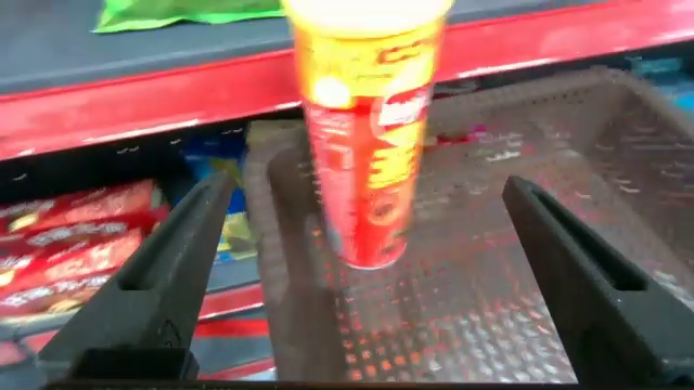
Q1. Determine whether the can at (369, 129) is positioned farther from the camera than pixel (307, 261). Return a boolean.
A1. False

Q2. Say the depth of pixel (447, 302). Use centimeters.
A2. Looks like 29.1 cm.

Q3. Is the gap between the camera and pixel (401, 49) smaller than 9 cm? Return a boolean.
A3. False

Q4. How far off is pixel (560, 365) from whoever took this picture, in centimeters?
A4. Estimated at 26.2 cm.

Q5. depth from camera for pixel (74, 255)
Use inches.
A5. Close to 19.1 in.

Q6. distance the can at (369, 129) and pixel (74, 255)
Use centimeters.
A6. That's roughly 50.9 cm.

